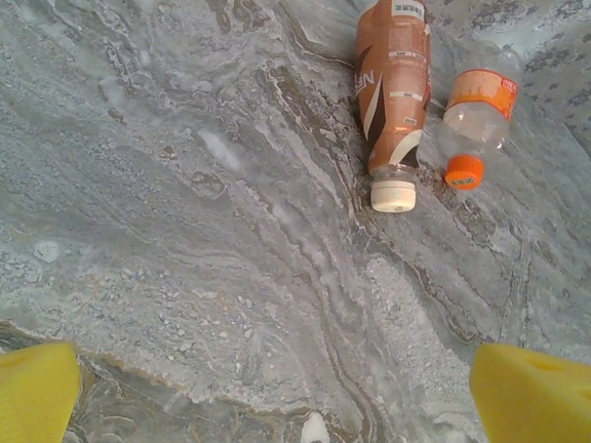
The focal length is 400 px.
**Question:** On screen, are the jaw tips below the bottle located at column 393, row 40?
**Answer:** yes

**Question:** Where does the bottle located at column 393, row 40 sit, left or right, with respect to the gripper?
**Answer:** right

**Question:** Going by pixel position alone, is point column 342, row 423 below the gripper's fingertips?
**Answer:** yes

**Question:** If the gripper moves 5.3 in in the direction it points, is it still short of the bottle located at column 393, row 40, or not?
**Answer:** yes

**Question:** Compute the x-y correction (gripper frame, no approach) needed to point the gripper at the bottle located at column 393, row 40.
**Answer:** 3.5 in to the right, 2.4 in up

